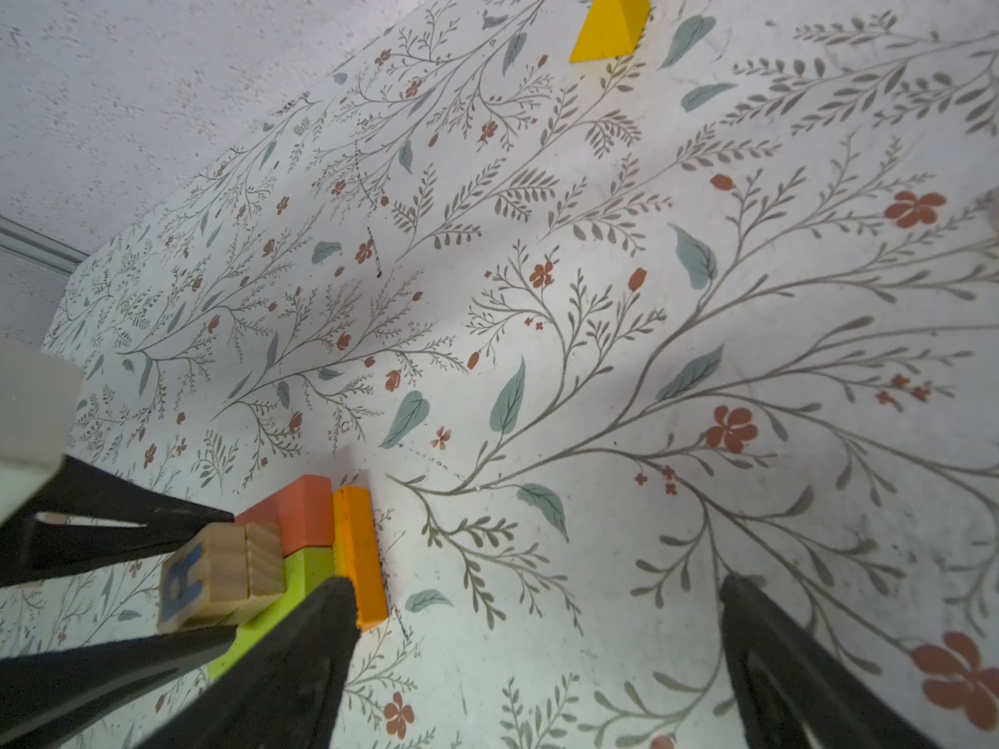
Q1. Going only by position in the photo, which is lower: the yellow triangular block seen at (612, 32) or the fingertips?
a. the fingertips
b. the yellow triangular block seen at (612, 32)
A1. a.

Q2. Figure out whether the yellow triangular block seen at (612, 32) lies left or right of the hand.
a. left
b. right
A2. b.

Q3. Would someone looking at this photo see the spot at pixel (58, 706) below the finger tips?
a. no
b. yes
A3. b.

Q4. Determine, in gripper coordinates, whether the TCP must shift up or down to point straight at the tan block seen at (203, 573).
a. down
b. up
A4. a.

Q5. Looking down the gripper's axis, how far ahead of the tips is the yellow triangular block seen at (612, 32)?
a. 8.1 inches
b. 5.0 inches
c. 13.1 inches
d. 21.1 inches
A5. a.

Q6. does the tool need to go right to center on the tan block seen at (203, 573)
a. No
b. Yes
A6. a.

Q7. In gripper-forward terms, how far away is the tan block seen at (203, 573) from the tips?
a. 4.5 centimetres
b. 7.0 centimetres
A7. a.

